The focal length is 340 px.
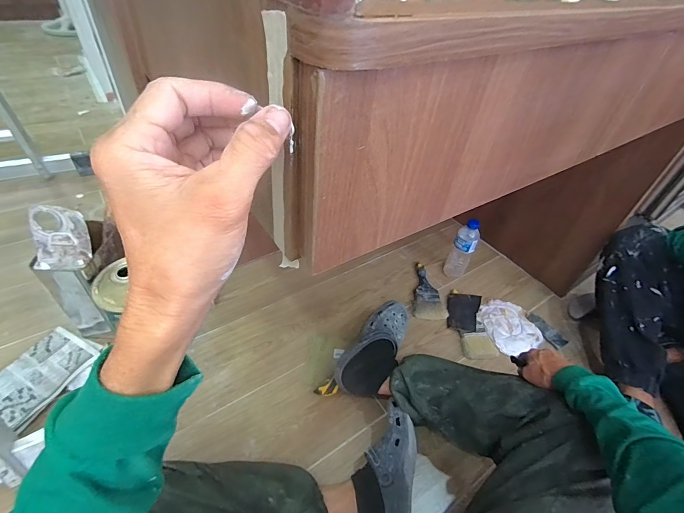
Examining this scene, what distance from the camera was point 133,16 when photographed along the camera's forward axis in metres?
0.620

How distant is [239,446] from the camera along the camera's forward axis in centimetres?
70.9

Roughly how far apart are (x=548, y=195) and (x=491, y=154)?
84.5 centimetres

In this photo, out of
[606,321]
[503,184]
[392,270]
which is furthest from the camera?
[392,270]

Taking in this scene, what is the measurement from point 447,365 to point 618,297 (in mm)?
473

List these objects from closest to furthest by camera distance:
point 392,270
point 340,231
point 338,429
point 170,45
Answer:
1. point 340,231
2. point 170,45
3. point 338,429
4. point 392,270

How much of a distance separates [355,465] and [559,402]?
1.316ft

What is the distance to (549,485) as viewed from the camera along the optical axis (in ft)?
1.631

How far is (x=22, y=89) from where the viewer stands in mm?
1978

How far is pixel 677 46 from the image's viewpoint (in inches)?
15.64

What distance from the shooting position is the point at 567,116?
0.353 m

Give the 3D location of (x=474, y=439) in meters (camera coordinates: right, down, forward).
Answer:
(0.250, 0.346, 0.651)

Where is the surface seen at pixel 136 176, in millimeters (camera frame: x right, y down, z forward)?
(-92, -36, 154)

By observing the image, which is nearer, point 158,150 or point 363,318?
point 158,150

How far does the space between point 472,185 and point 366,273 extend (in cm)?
79.1

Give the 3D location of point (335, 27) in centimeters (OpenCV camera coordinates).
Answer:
(-0.3, -10.1, 15.1)

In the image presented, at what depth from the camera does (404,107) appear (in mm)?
212

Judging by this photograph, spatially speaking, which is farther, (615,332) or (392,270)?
(392,270)

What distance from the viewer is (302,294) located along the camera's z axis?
102.4 centimetres

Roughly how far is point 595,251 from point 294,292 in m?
0.879

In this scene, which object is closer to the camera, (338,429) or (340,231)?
(340,231)

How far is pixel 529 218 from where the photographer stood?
1087 millimetres

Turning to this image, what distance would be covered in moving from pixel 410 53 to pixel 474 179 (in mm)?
171
